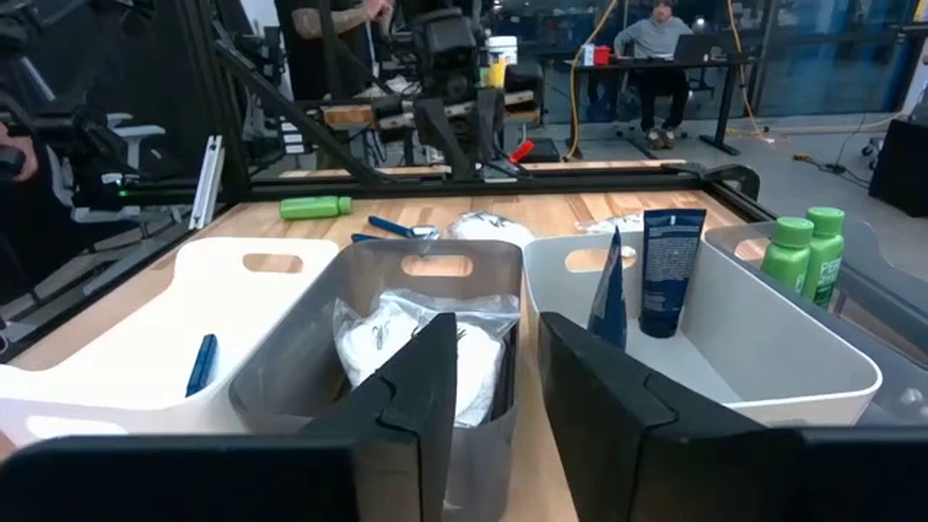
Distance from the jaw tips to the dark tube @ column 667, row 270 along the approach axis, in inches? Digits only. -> 9.2
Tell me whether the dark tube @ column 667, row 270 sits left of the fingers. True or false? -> False
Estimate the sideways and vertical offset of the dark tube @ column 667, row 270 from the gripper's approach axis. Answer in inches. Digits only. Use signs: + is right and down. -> (5.7, 3.0)
